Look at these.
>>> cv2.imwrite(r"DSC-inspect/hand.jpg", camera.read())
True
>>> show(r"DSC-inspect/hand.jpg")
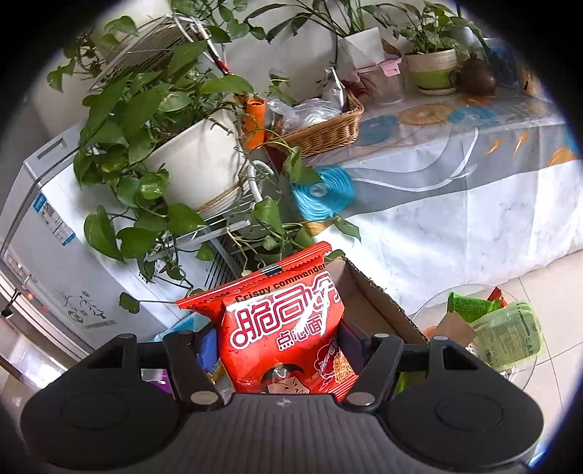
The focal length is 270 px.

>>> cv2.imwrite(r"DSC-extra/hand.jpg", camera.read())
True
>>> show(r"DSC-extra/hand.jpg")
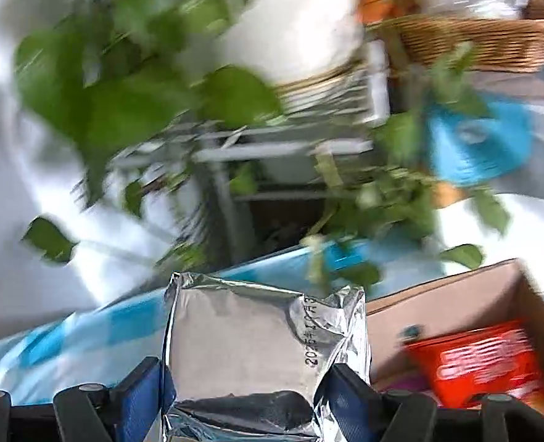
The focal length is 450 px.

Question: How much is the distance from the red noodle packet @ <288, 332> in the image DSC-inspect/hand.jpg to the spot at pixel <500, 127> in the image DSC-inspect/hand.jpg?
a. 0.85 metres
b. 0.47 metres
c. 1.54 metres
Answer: b. 0.47 metres

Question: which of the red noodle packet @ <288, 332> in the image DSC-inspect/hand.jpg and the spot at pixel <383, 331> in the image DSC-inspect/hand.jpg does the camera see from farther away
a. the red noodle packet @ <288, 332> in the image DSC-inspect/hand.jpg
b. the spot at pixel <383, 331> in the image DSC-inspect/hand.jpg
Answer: b. the spot at pixel <383, 331> in the image DSC-inspect/hand.jpg

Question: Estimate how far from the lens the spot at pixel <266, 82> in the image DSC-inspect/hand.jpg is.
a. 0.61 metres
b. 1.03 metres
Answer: a. 0.61 metres

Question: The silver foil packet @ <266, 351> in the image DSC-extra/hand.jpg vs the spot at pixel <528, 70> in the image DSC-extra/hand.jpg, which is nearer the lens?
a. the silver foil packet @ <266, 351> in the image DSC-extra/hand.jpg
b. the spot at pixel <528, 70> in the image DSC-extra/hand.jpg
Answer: a. the silver foil packet @ <266, 351> in the image DSC-extra/hand.jpg

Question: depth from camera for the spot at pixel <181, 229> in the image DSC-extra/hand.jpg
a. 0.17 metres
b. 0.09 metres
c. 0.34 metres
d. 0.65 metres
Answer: d. 0.65 metres

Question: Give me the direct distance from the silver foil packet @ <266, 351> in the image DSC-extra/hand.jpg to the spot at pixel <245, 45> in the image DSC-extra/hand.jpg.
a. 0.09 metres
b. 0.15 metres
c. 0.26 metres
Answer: c. 0.26 metres

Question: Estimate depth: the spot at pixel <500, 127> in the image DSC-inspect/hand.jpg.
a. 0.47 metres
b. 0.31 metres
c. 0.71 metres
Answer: b. 0.31 metres

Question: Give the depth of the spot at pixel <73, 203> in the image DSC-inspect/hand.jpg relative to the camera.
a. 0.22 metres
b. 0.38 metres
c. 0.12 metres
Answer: b. 0.38 metres

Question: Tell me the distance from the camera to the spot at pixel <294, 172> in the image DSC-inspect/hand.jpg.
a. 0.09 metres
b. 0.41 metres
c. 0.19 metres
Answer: b. 0.41 metres

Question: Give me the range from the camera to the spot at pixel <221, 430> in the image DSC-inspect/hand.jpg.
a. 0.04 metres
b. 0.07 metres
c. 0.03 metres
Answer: a. 0.04 metres

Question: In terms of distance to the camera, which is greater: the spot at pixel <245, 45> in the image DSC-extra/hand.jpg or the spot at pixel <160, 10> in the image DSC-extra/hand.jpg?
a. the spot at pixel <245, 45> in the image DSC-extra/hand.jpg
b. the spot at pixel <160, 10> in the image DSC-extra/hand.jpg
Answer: a. the spot at pixel <245, 45> in the image DSC-extra/hand.jpg

